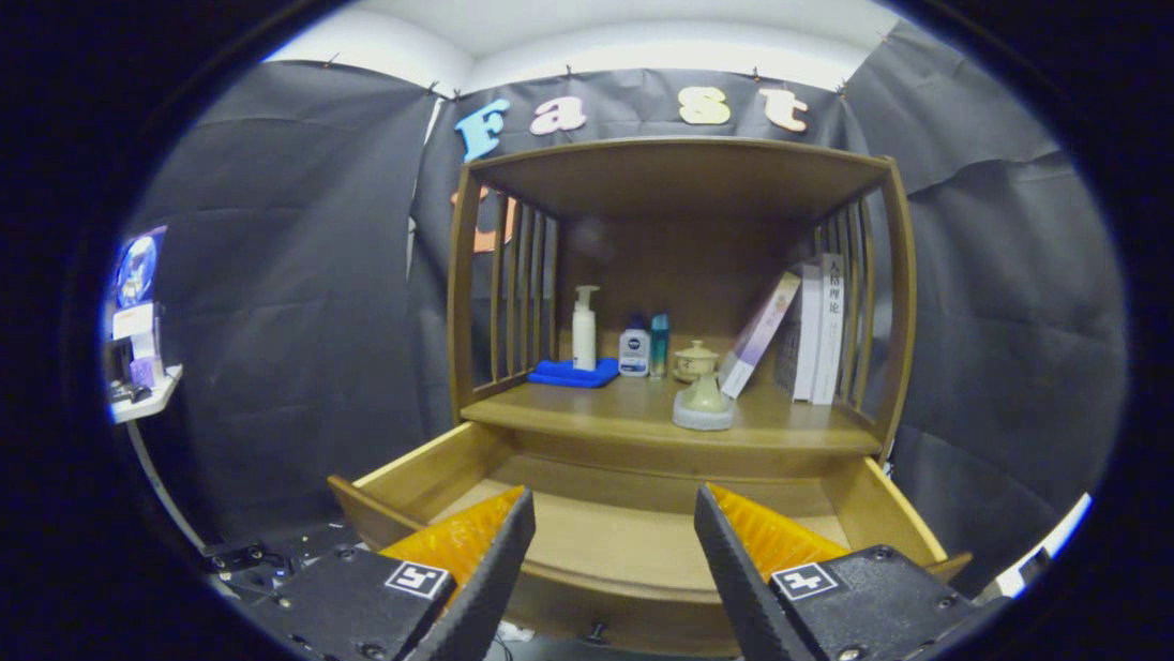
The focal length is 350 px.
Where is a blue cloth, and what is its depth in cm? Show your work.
Location: (558, 374)
Edges: (528, 375), (617, 372)
Apparent size = √((617 - 528)² + (375 - 372)²) = 89 px
Real size ≈ 16.3 cm
Depth = focal length · real size / apparent size = 350 · 16.3 / 89 = 64.1 cm
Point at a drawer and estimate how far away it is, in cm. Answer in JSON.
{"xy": [615, 567], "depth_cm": 28.7}
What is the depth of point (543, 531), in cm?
34.1
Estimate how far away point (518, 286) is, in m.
0.604
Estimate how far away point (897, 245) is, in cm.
27.3
